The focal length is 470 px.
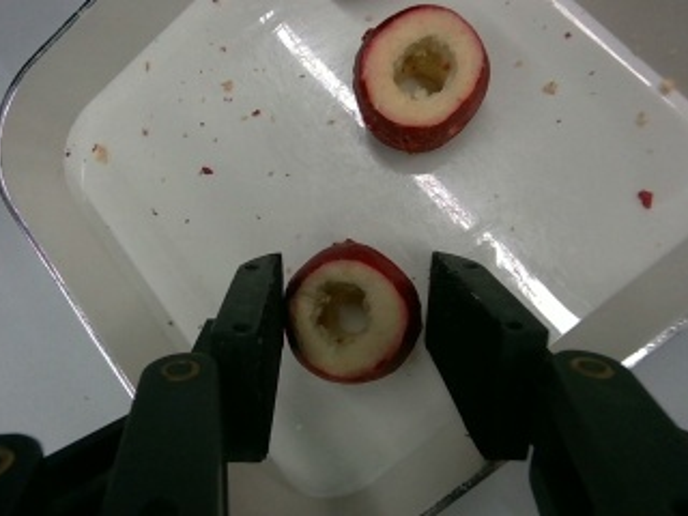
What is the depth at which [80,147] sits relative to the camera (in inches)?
5.33

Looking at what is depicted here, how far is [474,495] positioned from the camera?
112 mm

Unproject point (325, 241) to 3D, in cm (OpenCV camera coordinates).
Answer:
(-0.5, -0.4, 12.0)

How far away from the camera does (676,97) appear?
110 millimetres

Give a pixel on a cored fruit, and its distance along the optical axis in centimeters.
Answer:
(351, 355), 9.7 centimeters

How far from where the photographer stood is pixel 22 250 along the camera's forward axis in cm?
13.9

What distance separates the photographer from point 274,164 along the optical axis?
124mm

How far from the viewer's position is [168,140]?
0.427 ft

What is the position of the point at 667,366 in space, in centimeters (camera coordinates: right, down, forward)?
(7.2, 2.4, 10.9)

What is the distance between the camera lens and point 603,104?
11.2 centimetres

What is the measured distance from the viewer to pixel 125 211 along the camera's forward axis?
13.1cm

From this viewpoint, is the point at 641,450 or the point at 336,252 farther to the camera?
the point at 336,252

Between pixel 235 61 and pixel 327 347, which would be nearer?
pixel 327 347

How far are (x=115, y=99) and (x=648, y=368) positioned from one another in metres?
0.157

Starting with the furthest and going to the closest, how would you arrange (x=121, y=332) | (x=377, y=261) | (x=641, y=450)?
(x=121, y=332) → (x=377, y=261) → (x=641, y=450)

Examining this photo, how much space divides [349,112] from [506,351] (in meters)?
0.078

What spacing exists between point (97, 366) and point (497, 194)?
11.9 centimetres

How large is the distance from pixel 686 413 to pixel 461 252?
0.197 ft
